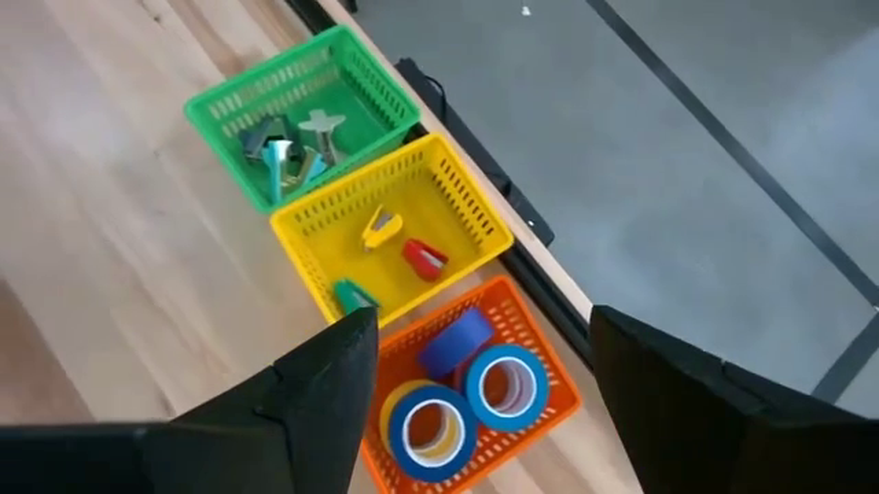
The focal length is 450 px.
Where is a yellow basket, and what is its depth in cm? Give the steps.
Position in the image: (416, 183)
Edges: (356, 171), (430, 295)
Size in the image = √((430 − 356)² + (295 − 171)²) = 144 px
True size ≈ 12.0 cm
Distance from the camera = focal length × true size ÷ size in the image = 450 × 12.0 ÷ 144 = 37.5 cm
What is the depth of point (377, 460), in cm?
31.9
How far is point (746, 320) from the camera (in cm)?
138.6
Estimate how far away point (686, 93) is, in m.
1.624
